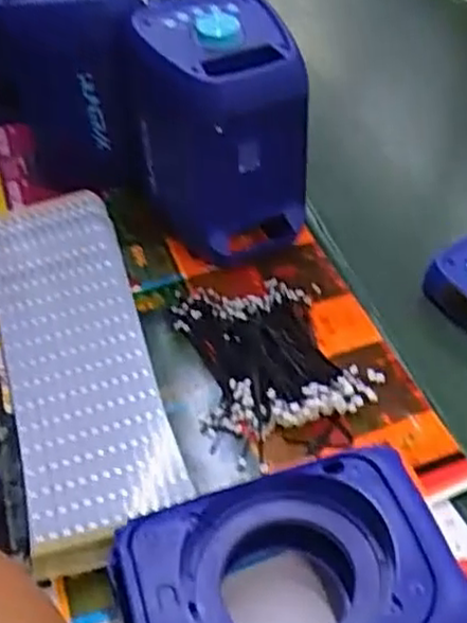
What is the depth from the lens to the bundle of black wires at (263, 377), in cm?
78.5
